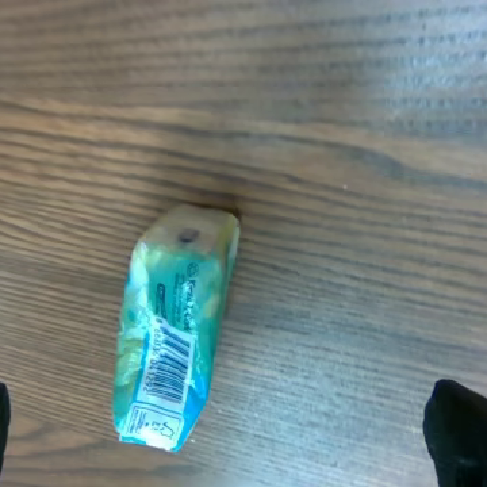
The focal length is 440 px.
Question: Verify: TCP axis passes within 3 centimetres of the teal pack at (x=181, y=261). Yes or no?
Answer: yes

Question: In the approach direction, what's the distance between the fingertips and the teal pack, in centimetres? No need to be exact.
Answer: Close to 4 centimetres.

